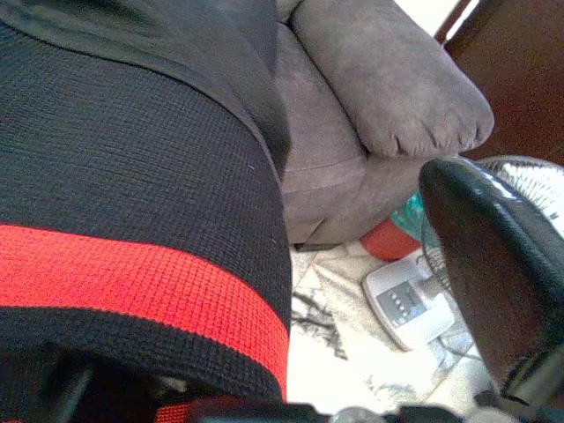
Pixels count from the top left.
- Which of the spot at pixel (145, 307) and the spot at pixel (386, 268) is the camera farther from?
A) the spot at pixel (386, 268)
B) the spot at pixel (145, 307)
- A
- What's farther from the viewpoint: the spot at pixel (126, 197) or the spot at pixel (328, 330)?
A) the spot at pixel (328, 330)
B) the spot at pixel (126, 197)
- A
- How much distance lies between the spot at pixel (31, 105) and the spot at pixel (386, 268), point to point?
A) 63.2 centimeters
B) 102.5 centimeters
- B
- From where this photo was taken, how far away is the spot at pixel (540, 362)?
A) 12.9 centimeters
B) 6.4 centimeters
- B
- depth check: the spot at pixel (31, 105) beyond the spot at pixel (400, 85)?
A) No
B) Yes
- A
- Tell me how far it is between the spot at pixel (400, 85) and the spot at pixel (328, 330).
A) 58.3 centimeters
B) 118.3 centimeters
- A
